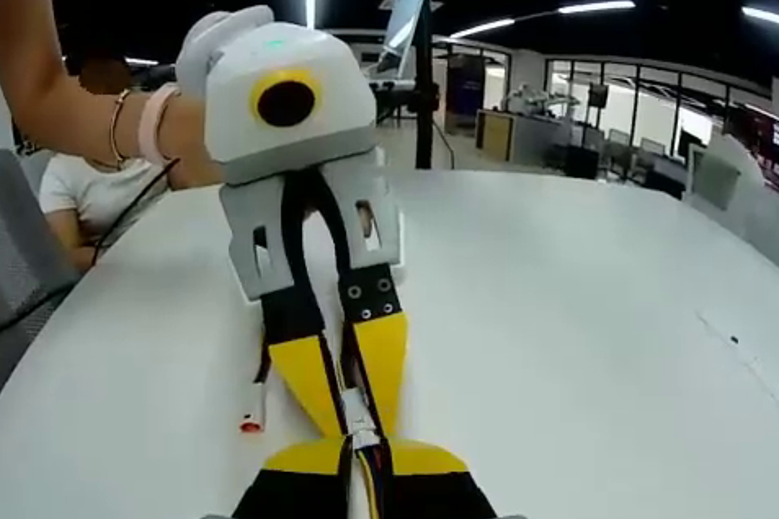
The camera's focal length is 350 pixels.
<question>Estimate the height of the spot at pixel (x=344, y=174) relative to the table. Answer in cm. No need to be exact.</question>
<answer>approx. 9cm</answer>
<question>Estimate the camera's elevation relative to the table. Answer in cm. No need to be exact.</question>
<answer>approx. 13cm</answer>
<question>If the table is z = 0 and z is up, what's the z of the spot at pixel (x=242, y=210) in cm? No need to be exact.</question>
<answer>approx. 8cm</answer>
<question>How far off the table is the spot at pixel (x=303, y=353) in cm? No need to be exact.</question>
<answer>approx. 4cm</answer>
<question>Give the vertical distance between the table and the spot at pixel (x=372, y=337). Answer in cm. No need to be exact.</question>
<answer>approx. 4cm</answer>
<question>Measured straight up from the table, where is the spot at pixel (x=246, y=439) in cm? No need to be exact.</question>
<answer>approx. 0cm</answer>
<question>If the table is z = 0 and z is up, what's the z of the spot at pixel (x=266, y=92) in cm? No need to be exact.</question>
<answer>approx. 13cm</answer>
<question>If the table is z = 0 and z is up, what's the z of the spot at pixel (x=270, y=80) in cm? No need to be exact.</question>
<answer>approx. 14cm</answer>
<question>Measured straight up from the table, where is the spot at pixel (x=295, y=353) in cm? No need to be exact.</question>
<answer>approx. 4cm</answer>
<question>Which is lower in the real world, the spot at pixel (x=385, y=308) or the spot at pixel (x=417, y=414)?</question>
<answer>the spot at pixel (x=417, y=414)</answer>
